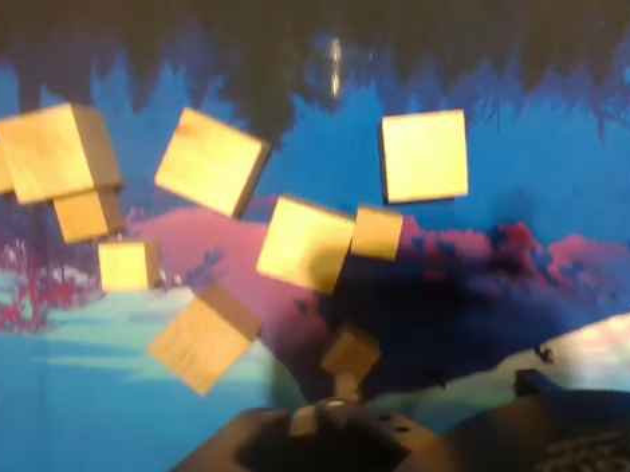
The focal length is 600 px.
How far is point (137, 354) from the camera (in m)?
0.434
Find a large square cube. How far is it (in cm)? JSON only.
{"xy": [55, 140], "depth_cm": 36.2}
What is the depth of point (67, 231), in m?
0.389
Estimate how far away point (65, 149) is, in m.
0.363
